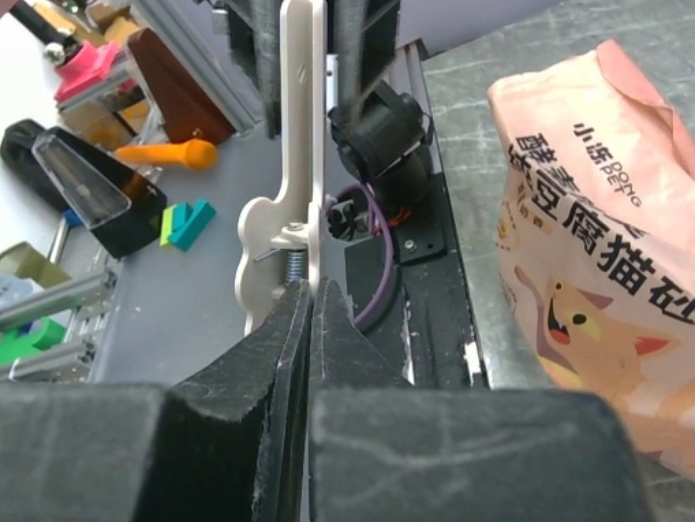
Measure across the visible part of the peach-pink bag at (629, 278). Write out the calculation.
Real size ≈ 26.6 cm
Edge pixels: (618, 46), (638, 449)
Size in pixels = √((638 − 618)² + (449 − 46)²) = 403 px
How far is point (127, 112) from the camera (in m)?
1.768
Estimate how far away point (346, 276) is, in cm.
59.6
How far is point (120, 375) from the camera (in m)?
0.677
